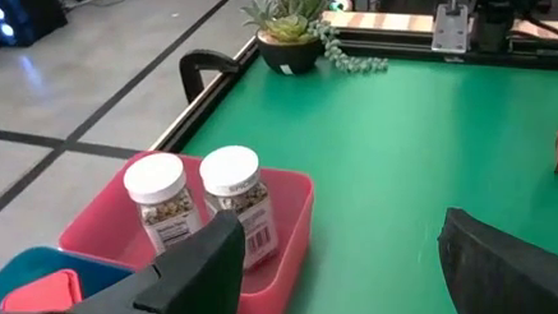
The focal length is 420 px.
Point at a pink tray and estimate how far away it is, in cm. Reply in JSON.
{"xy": [104, 234], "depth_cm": 36.9}
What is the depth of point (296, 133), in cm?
54.3
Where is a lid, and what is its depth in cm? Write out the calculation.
Position in the image: (155, 174)
Edges: (127, 192), (182, 164)
Size in pixels = √((182 - 127)² + (192 - 164)²) = 62 px
True size ≈ 4.6 cm
Distance = focal length · true size / size in pixels = 420 · 4.6 / 62 = 31.2 cm
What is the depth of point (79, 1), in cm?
375.2
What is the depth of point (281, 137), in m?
0.538
